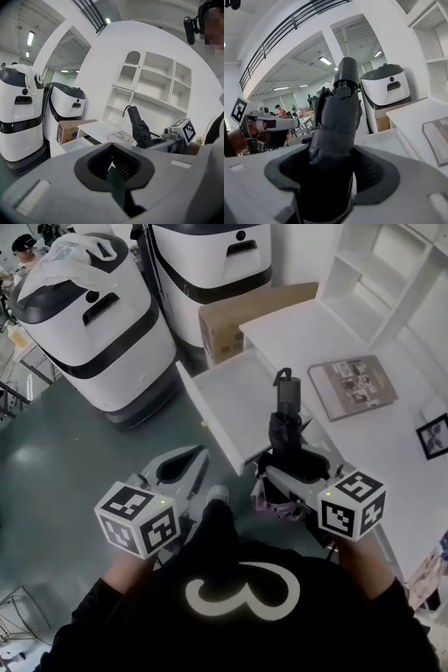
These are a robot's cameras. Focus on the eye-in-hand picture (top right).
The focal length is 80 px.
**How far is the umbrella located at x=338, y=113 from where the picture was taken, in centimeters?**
About 9 centimeters.

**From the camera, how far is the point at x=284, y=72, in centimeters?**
About 294 centimeters.

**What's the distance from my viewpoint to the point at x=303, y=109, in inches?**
About 201 inches.

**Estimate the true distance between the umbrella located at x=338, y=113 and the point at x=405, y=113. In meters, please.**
About 0.51 meters.

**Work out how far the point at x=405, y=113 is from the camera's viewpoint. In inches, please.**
About 16 inches.

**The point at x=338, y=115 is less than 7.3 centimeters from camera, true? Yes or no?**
No.

